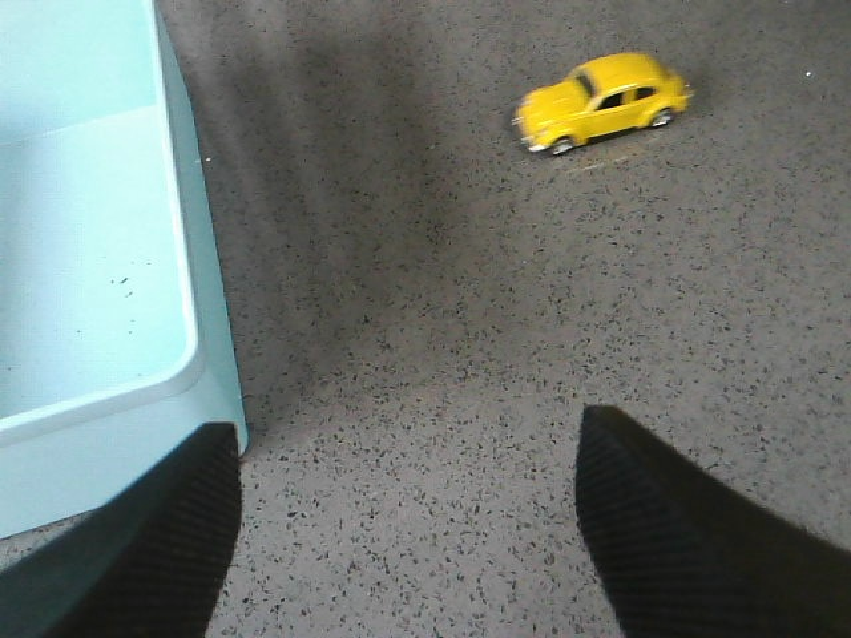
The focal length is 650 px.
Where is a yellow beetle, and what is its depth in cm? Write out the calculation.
Position in the image: (618, 92)
Endpoints: (515, 124), (681, 77)
Size in the image = sqrt((681 - 515)^2 + (124 - 77)^2) = 173 px
Real size ≈ 10.9 cm
Distance from the camera = focal length * real size / size in the image = 650 * 10.9 / 173 = 41.0 cm
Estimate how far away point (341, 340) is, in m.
0.362
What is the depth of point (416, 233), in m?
0.406
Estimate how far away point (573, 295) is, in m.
0.370
